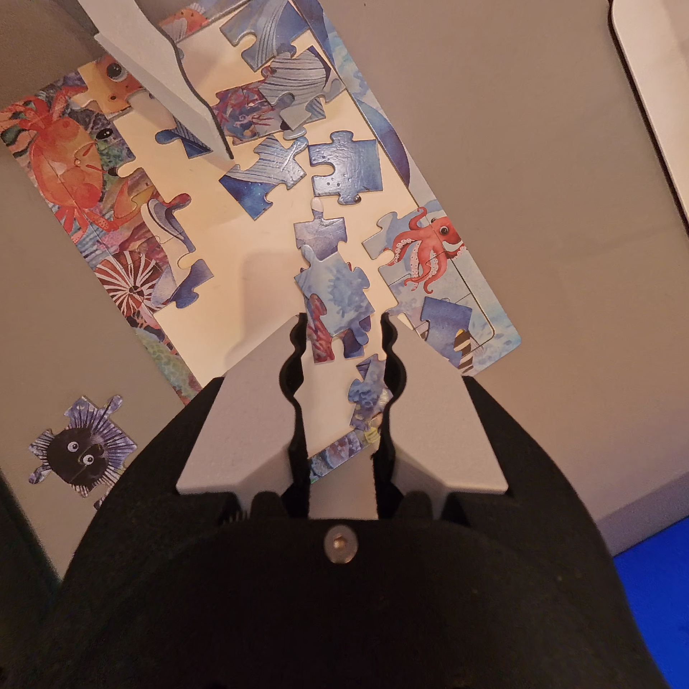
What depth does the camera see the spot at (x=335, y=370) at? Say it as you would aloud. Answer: One hundred ninety-six millimetres.
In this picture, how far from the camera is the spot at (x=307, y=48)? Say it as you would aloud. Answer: One hundred ninety millimetres.
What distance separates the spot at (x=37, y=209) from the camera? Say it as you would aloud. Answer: One hundred eighty-two millimetres.
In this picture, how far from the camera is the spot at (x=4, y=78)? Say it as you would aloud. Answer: One hundred seventy-nine millimetres.
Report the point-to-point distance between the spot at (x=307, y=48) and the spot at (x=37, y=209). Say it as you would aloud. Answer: Two hundred two millimetres.
